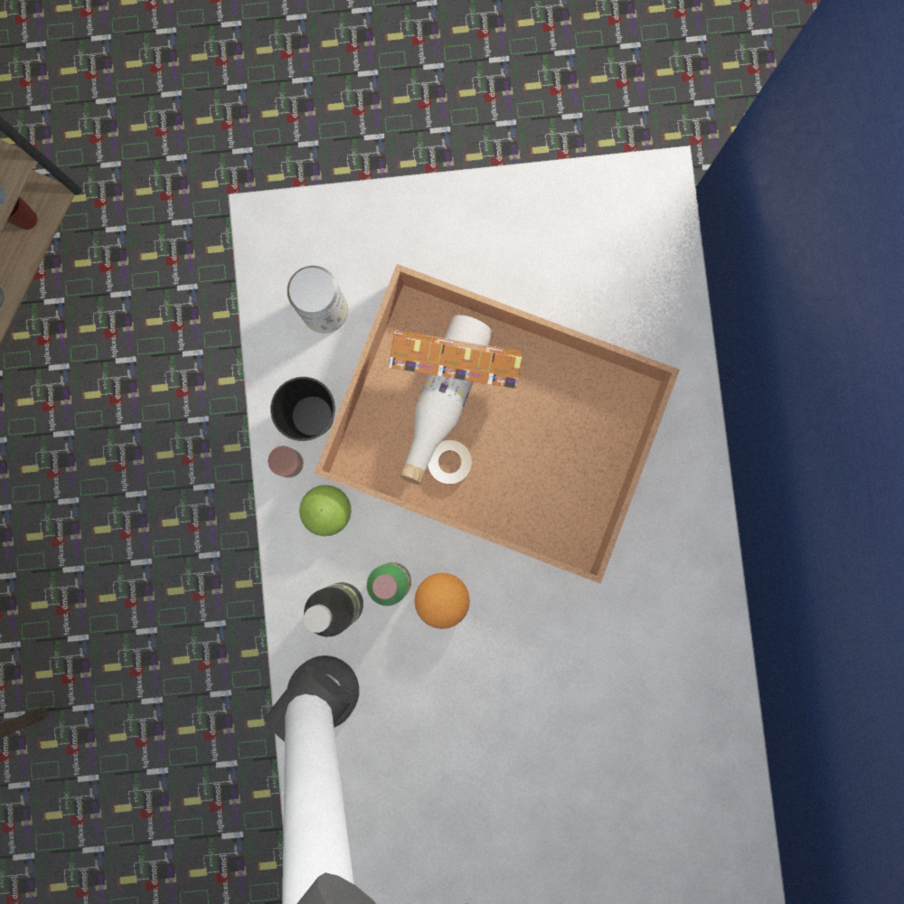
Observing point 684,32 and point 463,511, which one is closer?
point 463,511

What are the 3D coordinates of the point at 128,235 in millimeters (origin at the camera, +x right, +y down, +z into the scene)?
(-754, -505, 2300)

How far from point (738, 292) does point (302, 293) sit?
636 mm

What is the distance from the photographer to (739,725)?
1332mm

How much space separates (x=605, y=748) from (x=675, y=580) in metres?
0.246

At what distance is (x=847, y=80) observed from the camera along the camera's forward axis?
1001 mm

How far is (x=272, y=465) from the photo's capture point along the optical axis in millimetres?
1322

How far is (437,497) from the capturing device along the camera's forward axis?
1.359 metres

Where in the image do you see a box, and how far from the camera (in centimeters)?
(455, 359), 127.1 centimeters

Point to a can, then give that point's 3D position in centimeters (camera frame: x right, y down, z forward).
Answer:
(317, 299), at (-17.2, -19.5, 126.2)

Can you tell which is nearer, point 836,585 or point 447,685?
point 836,585

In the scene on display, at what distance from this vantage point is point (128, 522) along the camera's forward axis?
2.246 meters

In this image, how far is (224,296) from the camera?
228.5 centimetres

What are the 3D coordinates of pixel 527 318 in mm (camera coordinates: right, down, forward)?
(100, -176, 1304)

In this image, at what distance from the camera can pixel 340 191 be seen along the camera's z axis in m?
1.398

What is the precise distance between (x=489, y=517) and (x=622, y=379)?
0.266m

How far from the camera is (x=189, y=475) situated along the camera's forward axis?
2253 mm

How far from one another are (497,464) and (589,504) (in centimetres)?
13.8

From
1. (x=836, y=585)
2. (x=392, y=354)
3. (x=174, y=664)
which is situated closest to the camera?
(x=836, y=585)
